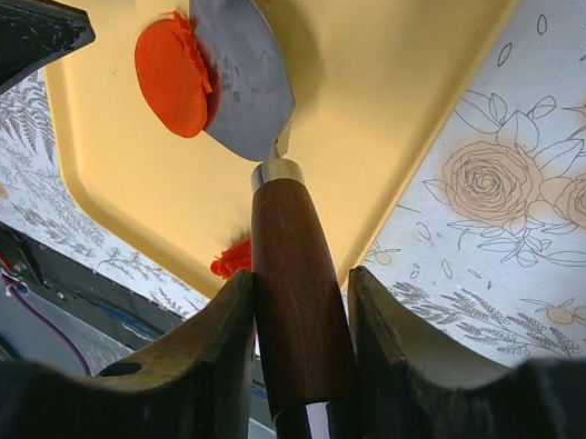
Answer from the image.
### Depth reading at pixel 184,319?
43.9 cm

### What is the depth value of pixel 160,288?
42.4 cm

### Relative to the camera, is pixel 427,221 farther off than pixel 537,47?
Yes

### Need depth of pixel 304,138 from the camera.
23.4 cm

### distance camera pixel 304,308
12.0 cm

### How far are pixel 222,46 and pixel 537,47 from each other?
12.9 cm

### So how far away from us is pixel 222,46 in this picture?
21.6 cm

